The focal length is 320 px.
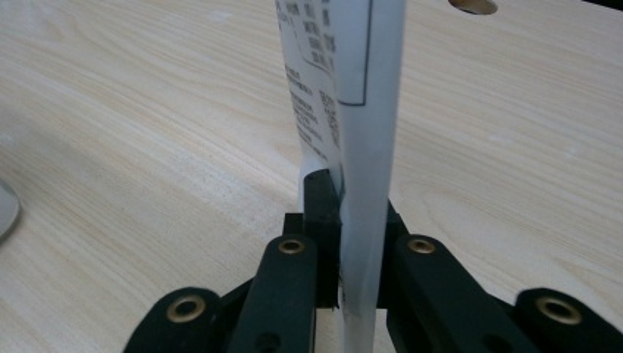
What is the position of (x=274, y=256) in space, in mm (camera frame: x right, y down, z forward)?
(-8, 17, 69)

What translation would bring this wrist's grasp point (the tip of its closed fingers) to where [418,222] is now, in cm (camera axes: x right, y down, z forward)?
(4.6, 1.7, 5.2)

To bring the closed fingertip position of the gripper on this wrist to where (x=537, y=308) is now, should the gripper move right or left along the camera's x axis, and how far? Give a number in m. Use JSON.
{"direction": "right", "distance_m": 0.032}

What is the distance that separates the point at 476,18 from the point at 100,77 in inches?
12.86

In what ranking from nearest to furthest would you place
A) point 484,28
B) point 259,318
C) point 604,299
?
1. point 259,318
2. point 604,299
3. point 484,28

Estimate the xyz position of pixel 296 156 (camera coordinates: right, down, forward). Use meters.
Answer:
(-0.009, -0.011, 0.187)

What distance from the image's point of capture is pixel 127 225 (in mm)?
155

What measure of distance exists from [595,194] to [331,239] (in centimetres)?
18.9

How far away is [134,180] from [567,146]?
0.263m

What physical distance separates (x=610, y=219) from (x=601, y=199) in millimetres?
14

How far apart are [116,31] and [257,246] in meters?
0.225

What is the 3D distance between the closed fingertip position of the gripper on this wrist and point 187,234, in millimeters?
83

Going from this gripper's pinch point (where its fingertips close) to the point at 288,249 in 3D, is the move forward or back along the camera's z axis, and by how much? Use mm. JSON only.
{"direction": "back", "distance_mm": 39}

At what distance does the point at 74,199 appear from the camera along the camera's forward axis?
0.162 meters

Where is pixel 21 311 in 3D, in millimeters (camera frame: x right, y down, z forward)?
(-118, 55, 130)

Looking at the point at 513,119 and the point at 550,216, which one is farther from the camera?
the point at 513,119

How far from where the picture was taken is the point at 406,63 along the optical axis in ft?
0.818

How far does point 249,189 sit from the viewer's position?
17.1 centimetres

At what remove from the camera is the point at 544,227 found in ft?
0.545

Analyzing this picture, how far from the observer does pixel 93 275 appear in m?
0.140

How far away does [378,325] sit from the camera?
117 mm

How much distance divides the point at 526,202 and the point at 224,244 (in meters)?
0.163

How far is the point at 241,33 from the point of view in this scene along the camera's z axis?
0.865 feet

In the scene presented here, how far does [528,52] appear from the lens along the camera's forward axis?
0.270 meters

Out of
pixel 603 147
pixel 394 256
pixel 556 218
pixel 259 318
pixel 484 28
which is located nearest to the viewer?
pixel 259 318

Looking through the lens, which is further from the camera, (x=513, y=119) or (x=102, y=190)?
(x=513, y=119)

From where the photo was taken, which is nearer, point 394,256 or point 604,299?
point 394,256
